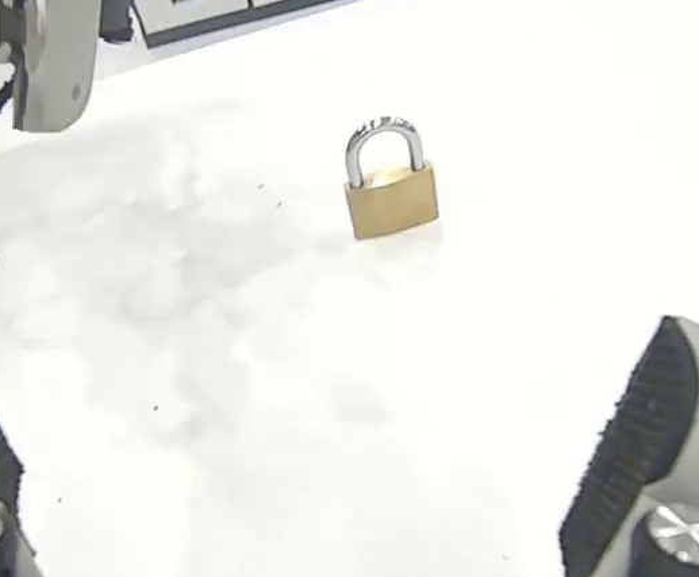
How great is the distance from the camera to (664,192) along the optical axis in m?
0.328

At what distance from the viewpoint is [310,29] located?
0.527m

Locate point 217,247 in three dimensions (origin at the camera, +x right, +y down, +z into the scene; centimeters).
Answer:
(-7.2, -2.3, 36.2)

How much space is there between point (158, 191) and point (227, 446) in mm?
208

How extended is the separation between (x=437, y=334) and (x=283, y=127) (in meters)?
0.208

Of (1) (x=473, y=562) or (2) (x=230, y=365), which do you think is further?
(2) (x=230, y=365)

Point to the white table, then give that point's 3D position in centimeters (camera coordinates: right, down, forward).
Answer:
(619,89), at (15.5, -11.3, 39.3)

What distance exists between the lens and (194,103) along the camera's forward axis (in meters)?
0.487

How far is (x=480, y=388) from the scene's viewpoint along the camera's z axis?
267mm

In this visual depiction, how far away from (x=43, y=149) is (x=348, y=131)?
247mm

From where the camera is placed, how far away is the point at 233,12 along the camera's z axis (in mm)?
2060

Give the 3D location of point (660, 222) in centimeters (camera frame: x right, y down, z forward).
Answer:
(14.2, -3.0, 31.4)

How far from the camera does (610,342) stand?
10.69 inches

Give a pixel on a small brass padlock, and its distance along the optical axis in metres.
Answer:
(391, 181), 0.327 metres

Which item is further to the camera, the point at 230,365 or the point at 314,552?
the point at 230,365

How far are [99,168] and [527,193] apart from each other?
289 millimetres

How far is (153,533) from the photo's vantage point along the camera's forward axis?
0.798 feet

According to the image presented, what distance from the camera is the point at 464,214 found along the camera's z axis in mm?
343

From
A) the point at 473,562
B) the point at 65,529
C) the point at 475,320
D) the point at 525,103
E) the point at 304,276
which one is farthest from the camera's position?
the point at 525,103
